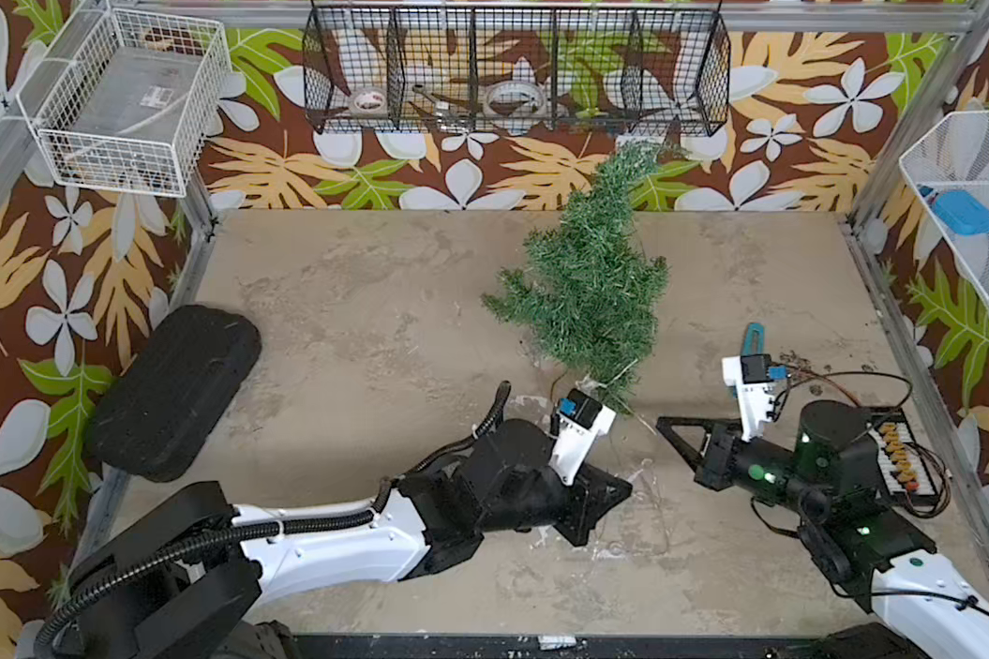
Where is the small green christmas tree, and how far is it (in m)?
(587, 290), 0.790 m
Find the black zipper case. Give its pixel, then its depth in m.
(182, 373), 0.956 m
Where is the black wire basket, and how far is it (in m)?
(497, 56), 0.986 m
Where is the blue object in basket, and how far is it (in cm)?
(966, 214), 87.4 cm
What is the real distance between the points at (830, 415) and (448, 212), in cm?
76.6
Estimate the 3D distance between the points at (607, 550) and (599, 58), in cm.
67.3
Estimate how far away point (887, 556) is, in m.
0.589
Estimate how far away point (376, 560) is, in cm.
55.5
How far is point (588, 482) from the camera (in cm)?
69.2
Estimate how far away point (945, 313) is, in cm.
105.0
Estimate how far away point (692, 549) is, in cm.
87.0
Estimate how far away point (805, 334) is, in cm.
108.3
